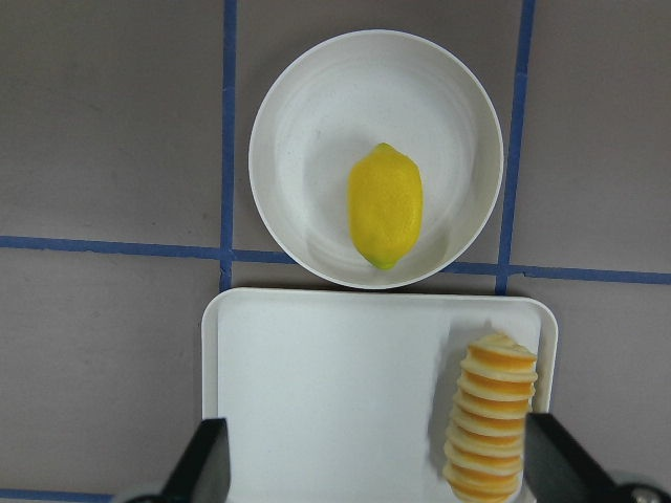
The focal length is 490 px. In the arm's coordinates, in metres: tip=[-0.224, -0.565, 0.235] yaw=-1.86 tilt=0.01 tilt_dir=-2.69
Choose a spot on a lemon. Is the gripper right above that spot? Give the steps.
Lemon: at (386, 204)
Where the gripper would land: (351, 288)
Offset right in the picture ≈ 0.025 m
Offset up in the picture ≈ 0.067 m
Picture right, in the arm's axes = (cos(yaw), sin(yaw)) = (cos(-1.86), sin(-1.86)) = (-0.285, -0.958)
Picture up, in the arm's axes = (-sin(yaw), cos(yaw)) = (0.958, -0.285)
Move = offset right × picture right + offset up × picture up = 0.025 × (-0.285, -0.958) + 0.067 × (0.958, -0.285) = (0.057, -0.043) m
Target = tip + move = (-0.224, -0.565) + (0.057, -0.043) = (-0.167, -0.608) m
Length of the move = √(0.057² + (-0.043)²) = 0.071 m
Lined up (within 0.02 m)? 0.071 ≥ 0.02, so no
